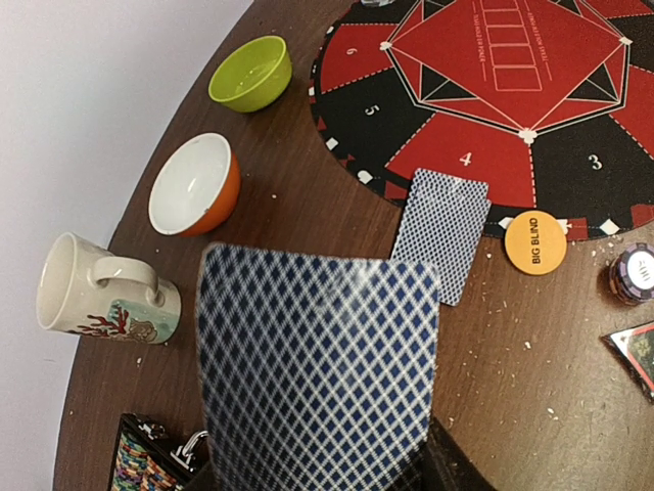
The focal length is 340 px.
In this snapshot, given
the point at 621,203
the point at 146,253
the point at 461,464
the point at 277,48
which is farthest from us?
the point at 146,253

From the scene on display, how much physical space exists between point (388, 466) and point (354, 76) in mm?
381

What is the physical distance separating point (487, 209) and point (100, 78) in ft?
1.75

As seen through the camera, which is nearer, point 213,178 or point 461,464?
point 461,464

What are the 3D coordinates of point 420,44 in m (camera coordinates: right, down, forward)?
(0.095, -0.241, 0.335)

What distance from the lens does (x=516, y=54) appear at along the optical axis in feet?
0.93

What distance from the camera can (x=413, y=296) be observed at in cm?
7.6

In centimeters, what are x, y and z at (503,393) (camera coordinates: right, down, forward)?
(11.5, 9.5, 20.6)

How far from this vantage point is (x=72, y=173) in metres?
0.38

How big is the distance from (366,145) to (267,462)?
0.29m

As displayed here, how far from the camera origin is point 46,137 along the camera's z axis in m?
0.34

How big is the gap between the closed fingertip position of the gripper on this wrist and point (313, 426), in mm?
30

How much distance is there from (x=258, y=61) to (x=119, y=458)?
50.2 centimetres

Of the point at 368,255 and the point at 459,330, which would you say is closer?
the point at 459,330

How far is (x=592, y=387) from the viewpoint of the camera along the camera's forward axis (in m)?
0.18

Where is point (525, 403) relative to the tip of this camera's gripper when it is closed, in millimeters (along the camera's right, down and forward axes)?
(129, 49, 104)

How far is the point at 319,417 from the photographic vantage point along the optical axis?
0.07 meters

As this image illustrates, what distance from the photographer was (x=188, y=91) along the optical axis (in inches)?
20.04

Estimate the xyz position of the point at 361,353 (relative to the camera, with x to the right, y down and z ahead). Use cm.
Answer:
(0.5, 2.1, 7.2)

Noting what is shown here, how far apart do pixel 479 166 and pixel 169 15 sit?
21.49 inches

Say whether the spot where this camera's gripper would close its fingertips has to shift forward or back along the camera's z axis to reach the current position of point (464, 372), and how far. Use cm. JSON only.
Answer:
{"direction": "forward", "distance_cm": 12.8}

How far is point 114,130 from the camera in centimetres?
42.5

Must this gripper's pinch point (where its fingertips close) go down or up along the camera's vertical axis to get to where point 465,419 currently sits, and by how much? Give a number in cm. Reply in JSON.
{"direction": "down", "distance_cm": 6.2}

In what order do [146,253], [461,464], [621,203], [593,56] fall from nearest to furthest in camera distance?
[461,464], [621,203], [593,56], [146,253]

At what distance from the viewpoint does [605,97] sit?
23.2cm

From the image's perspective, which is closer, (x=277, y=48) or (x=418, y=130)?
(x=418, y=130)

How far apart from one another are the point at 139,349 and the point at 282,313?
1.238 feet
